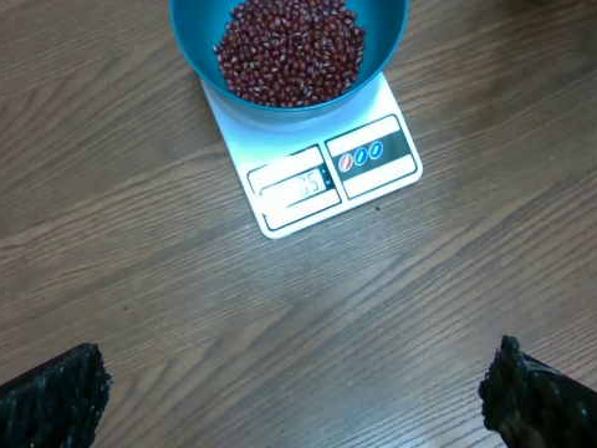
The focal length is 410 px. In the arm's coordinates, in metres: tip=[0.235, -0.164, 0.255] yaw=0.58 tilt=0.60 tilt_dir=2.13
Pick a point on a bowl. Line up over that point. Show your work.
Bowl: pixel (185, 36)
Going straight down, the gripper lands at: (298, 307)
Offset right in the image ≈ -0.084 m
Offset up in the image ≈ 0.197 m
Image right, in the arm's axes = (cos(yaw), sin(yaw)) = (cos(0.58), sin(0.58)) = (0.836, 0.548)
Image up, in the arm's axes = (-sin(yaw), cos(yaw)) = (-0.548, 0.836)
Move = offset right * image right + offset up * image up = -0.084 * (0.836, 0.548) + 0.197 * (-0.548, 0.836) = (-0.178, 0.119) m
New position = tip + move = (0.235, -0.164) + (-0.178, 0.119) = (0.057, -0.045) m
Length of the move = sqrt((-0.178)^2 + 0.119^2) = 0.214 m
Lined up already (within 0.02 m)? 0.214 >= 0.02, so no
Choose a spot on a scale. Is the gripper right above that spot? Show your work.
Scale: pixel (333, 168)
Going straight down, the gripper lands at: (298, 307)
Offset right in the image ≈ 0.030 m
Offset up in the image ≈ 0.120 m
Image right, in the arm's axes = (cos(yaw), sin(yaw)) = (cos(0.58), sin(0.58)) = (0.836, 0.548)
Image up, in the arm's axes = (-sin(yaw), cos(yaw)) = (-0.548, 0.836)
Move = offset right * image right + offset up * image up = 0.030 * (0.836, 0.548) + 0.120 * (-0.548, 0.836) = (-0.041, 0.117) m
New position = tip + move = (0.235, -0.164) + (-0.041, 0.117) = (0.194, -0.047) m
Length of the move = sqrt((-0.041)^2 + 0.117^2) = 0.124 m
Lined up (within 0.02 m)? 0.124 >= 0.02, so no
